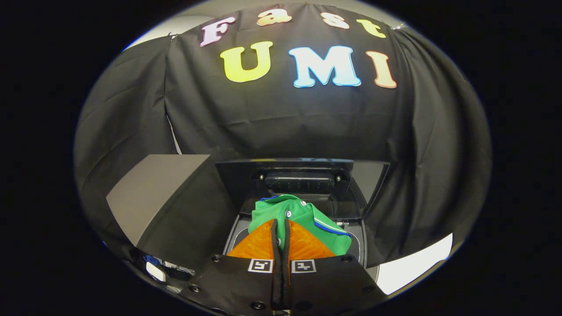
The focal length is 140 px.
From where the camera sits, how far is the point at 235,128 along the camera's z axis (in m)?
0.815

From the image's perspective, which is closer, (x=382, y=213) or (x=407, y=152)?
(x=407, y=152)

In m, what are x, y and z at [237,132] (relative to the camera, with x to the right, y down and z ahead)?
(-0.289, -0.221, 0.829)

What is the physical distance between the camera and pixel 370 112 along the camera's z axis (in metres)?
0.650

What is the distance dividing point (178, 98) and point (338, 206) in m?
1.099

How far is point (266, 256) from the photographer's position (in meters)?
0.074

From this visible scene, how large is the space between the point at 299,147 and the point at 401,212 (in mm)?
849

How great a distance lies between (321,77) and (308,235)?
0.774m

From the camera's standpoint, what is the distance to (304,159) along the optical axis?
0.895ft

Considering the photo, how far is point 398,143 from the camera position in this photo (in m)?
0.736

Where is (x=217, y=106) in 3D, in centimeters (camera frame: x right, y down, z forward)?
(-41.2, -40.5, 74.5)

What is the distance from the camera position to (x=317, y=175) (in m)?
0.263

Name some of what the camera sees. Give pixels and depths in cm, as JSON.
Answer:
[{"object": "dark top-loading washing machine", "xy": [358, 245], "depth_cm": 26.3}]

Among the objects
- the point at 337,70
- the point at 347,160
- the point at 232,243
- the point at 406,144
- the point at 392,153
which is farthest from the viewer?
the point at 392,153

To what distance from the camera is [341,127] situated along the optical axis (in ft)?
2.359

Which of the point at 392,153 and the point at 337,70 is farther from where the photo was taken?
the point at 392,153

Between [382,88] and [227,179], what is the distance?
0.901m

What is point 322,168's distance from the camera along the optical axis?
0.863 ft
